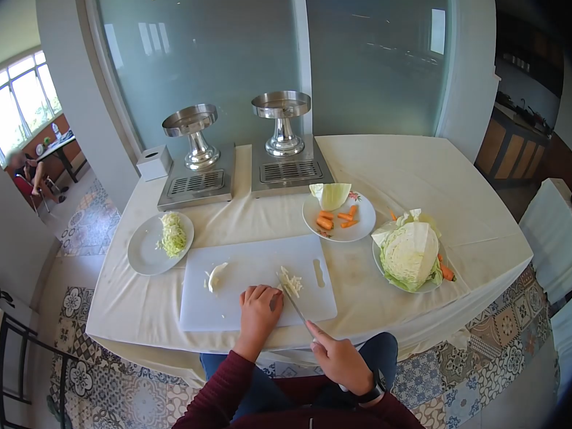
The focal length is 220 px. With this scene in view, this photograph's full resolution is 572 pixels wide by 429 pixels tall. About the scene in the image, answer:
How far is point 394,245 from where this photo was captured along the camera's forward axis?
0.465m

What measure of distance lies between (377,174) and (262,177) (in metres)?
0.406

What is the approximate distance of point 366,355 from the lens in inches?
24.84

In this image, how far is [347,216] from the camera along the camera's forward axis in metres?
0.605

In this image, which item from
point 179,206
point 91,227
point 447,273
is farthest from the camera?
point 91,227

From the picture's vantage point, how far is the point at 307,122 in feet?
3.335

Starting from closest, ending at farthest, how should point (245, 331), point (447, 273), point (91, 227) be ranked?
point (245, 331) → point (447, 273) → point (91, 227)

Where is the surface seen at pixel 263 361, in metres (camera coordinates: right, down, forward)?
(-0.100, 0.751, 0.966)

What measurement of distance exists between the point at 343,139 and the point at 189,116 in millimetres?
619

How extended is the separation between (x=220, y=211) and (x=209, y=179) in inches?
5.65

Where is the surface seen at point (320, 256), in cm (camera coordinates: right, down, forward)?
(8.4, 10.2, 53.7)

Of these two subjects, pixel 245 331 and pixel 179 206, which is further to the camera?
pixel 179 206

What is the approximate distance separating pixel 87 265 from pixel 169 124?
1.619 m

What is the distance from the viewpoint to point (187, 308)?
0.449 metres

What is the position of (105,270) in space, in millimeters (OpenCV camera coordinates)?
(-563, 175, 518)

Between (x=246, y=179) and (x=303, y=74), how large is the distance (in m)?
0.541

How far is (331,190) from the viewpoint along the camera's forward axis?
25.79 inches

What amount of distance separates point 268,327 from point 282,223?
0.975ft

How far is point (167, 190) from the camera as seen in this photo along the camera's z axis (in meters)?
0.704

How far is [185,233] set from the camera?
0.583m

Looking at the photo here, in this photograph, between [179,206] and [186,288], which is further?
[179,206]

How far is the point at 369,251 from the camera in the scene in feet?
1.823

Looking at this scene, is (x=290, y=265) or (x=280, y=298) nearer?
(x=280, y=298)
